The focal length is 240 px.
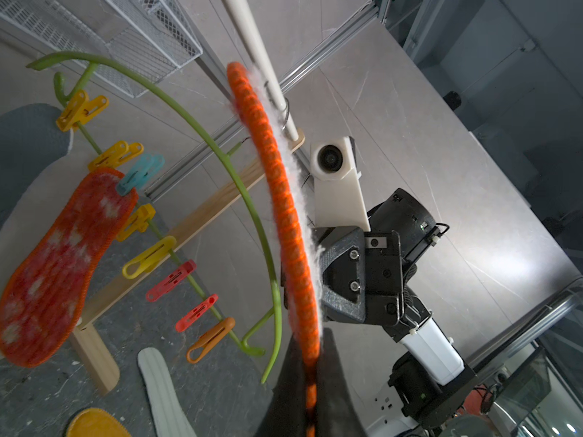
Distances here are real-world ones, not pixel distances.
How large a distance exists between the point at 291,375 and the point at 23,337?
368mm

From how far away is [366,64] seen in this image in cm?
76.7

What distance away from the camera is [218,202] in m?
0.38

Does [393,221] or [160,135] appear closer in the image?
[393,221]

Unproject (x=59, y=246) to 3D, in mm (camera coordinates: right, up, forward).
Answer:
(-248, -28, 289)

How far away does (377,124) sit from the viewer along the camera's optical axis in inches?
29.64

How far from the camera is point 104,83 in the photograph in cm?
49.0

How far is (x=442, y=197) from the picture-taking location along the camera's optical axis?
69.6 cm

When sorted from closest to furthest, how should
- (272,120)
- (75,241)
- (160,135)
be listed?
1. (272,120)
2. (75,241)
3. (160,135)

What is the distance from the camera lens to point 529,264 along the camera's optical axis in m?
0.63

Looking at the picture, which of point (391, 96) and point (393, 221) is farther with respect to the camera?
point (391, 96)

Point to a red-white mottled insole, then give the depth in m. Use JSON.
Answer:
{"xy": [54, 264], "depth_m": 0.291}

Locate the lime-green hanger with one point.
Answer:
[206,132]

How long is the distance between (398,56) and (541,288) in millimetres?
763

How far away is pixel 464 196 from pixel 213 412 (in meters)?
0.81

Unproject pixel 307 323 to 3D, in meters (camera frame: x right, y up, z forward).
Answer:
(0.005, -0.030, 0.076)

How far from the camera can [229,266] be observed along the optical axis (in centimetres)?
84.2

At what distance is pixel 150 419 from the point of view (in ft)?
1.42

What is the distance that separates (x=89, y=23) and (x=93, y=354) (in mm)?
478
